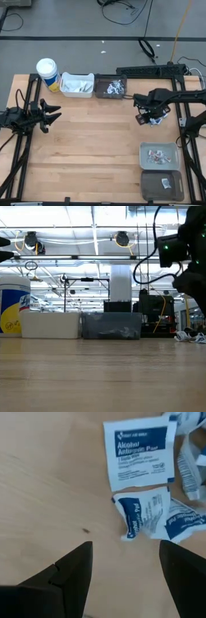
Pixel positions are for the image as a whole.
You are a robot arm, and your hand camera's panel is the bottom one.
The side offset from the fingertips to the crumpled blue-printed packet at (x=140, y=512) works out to 14 millimeters to the right.
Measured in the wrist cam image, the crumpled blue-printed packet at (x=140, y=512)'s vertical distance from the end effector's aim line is 8 millimeters up.
